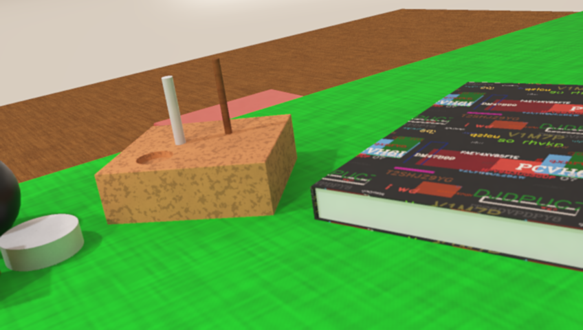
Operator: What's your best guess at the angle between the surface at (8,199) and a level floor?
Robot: about 90°
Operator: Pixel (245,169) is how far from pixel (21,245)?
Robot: about 5.6 inches
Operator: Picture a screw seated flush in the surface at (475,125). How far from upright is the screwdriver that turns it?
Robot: about 0°
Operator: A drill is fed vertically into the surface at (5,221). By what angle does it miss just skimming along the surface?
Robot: about 26°
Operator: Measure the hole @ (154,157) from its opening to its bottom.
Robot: about 0.2 inches
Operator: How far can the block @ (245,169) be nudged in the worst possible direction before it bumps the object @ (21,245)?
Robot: about 0.8 inches
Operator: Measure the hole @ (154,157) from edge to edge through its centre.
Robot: about 1.0 inches
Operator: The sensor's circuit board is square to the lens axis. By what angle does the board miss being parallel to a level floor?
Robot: about 70°
